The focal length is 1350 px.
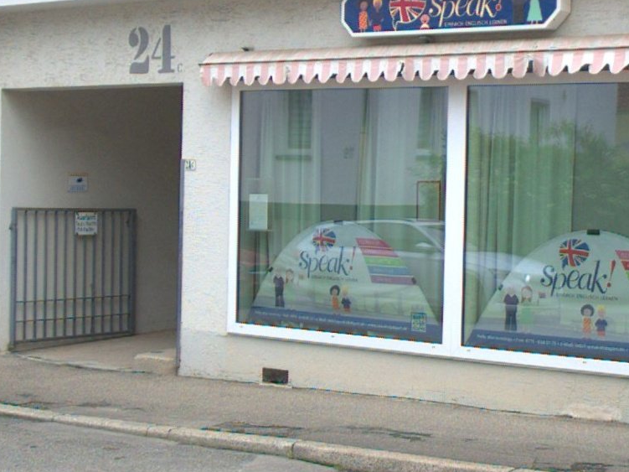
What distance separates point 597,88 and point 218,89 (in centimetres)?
365

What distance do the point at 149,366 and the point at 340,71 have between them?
3529mm

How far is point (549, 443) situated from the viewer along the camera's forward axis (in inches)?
374

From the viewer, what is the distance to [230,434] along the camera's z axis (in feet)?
33.2

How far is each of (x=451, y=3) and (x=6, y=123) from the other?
5625 millimetres

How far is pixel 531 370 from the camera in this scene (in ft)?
34.1

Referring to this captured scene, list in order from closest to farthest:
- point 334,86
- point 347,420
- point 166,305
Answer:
1. point 347,420
2. point 334,86
3. point 166,305

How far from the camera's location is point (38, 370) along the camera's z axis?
44.5ft

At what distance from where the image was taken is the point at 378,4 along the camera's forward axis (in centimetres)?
1102

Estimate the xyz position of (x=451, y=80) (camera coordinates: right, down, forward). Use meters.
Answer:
(1.07, -1.17, 10.60)

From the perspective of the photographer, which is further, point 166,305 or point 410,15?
point 166,305

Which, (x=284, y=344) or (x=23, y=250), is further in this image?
(x=23, y=250)

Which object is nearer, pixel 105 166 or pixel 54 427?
pixel 54 427

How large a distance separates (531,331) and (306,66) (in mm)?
2877

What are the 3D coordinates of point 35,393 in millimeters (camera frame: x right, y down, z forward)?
(-2480, 1342, 12266)

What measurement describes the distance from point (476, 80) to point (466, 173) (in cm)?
74

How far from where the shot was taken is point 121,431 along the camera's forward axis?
34.4 feet

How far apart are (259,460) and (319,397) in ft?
6.98

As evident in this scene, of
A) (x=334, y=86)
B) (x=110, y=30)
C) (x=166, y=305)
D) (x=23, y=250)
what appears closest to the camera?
(x=334, y=86)

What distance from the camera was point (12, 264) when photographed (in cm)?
1435

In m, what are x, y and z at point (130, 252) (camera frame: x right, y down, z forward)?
(-2.11, 0.19, 15.71)

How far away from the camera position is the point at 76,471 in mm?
8802

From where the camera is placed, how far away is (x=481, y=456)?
29.8 ft
